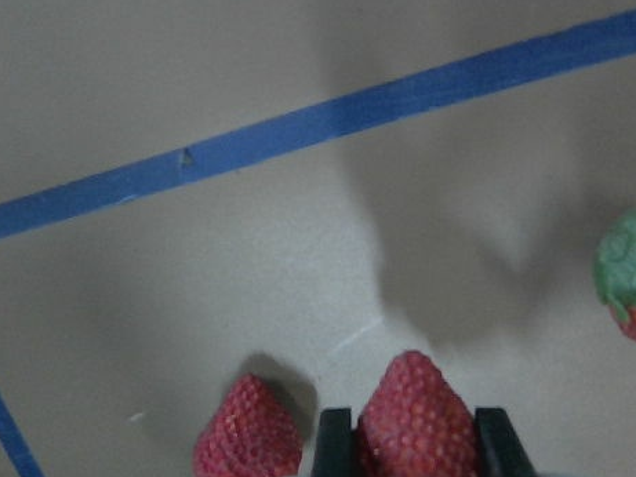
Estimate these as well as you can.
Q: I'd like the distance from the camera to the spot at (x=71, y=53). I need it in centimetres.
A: 17.1
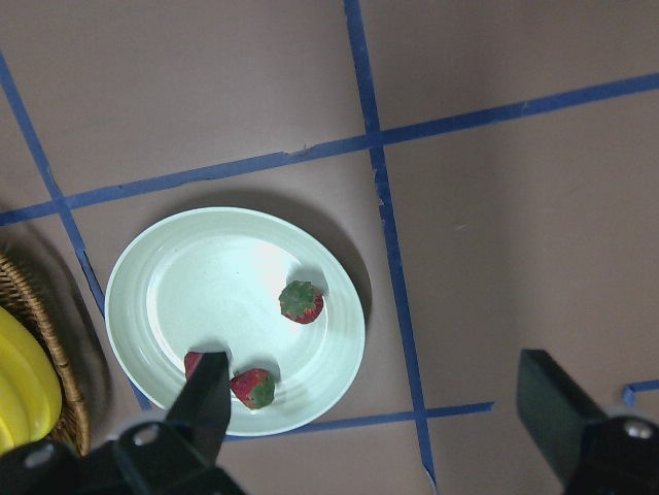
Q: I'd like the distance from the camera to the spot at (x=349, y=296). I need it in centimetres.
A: 35.3
